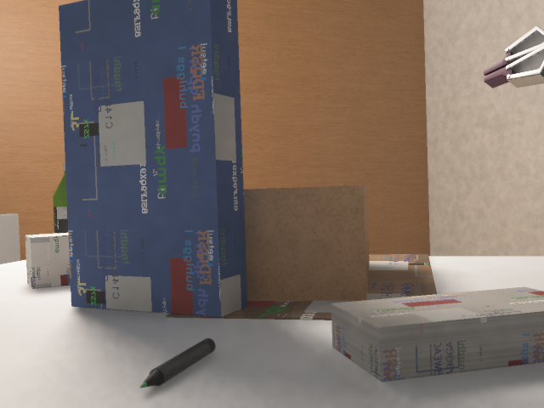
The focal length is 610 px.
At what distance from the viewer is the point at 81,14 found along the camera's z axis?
631 mm

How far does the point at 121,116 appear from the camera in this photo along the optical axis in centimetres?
61.4

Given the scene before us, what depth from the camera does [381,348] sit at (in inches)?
14.74

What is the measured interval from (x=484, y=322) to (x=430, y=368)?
47mm

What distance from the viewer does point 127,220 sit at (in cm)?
61.5

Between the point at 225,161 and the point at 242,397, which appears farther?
the point at 225,161

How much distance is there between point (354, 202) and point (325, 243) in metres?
0.05

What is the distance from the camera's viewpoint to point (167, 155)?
0.59 metres

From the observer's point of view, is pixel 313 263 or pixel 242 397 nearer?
pixel 242 397

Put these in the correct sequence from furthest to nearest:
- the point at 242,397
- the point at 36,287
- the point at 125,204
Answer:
the point at 36,287 > the point at 125,204 > the point at 242,397

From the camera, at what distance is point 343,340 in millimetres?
434

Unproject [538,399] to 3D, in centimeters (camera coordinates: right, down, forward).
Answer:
(14.8, 10.9, 33.8)

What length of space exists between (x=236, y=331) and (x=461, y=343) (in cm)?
20.5

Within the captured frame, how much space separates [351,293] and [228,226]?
15.3 centimetres

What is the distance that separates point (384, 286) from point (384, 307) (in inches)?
11.15

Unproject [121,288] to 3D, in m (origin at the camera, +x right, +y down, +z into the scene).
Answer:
(-0.154, 0.087, 0.622)

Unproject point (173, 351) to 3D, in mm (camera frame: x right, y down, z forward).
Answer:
(-75, 113, 464)

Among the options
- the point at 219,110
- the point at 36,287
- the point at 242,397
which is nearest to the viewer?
the point at 242,397

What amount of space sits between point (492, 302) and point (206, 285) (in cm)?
26.2

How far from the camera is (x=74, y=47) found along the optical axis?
637 millimetres

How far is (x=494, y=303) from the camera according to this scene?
17.08 inches

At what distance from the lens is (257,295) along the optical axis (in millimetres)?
651

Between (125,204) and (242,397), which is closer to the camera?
(242,397)
